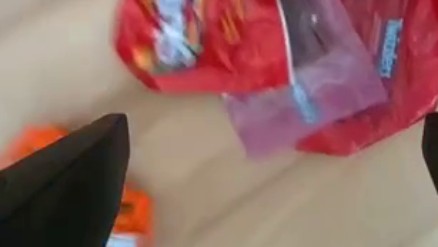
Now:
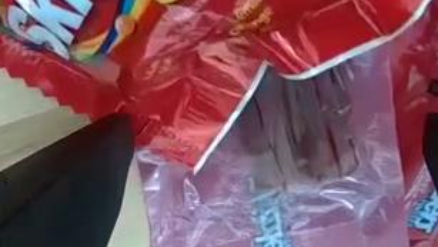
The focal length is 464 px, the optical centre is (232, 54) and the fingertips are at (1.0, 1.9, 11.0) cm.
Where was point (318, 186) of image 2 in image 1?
[318, 65]
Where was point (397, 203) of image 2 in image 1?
[367, 64]
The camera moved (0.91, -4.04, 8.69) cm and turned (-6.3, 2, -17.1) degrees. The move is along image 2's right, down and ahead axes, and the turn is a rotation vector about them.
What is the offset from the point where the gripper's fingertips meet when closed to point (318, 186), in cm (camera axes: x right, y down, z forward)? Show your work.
In image 1: (318, 65)
Lens distortion: small
With the camera's turn undone = (318, 65) rotated by (6.3, -2, 17.1) degrees = (302, 37)
Parallax in y = 37 - 186 = -149 px
Pixels from centre = 37 - 54 = -17 px
Depth = (focal length * move down - pixels from centre * move ahead) / parallax = (464 * (-4.04) - (-17) * 8.69) / (-149) = (-1874.56 - (-147.73)) / (-149) = -1726.83 / (-149) = 11.6 cm
Right of the camera = (x - centre x) * depth / focal length = (318 - 232) * 11.6 / 464 = 2.1 cm
Down from the camera = (y - centre y) * depth / focal length = (186 - 54) * 11.6 / 464 = 3.3 cm
Offset = (right, down, depth) - fingertips = (2.1, 3.3, 11.6) - (1.0, 1.9, 11.0) = (1.1, 1.4, 0.6) cm
Is that point where the fingertips would close? maybe
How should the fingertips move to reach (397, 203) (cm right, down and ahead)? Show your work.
In image 1: (367, 64)
Lens distortion: small
With the camera's turn undone = (367, 64) rotated by (6.3, -2, 17.1) degrees = (348, 50)
Parallax in y = 50 - 203 = -153 px
Pixels from centre = 50 - 54 = -4 px
Depth = (focal length * move down - pixels from centre * move ahead) / parallax = (464 * (-4.04) - (-4) * 8.69) / (-153) = (-1874.56 - (-34.76)) / (-153) = -1839.8 / (-153) = 12.0 cm
Right of the camera = (x - centre x) * depth / focal length = (397 - 232) * 12.0 / 464 = 4.3 cm
Down from the camera = (y - centre y) * depth / focal length = (203 - 54) * 12.0 / 464 = 3.9 cm
Offset = (right, down, depth) - fingertips = (4.3, 3.9, 12.0) - (1.0, 1.9, 11.0) = (3.3, 2.0, 1.0) cm
Is that point where the fingertips would close? no
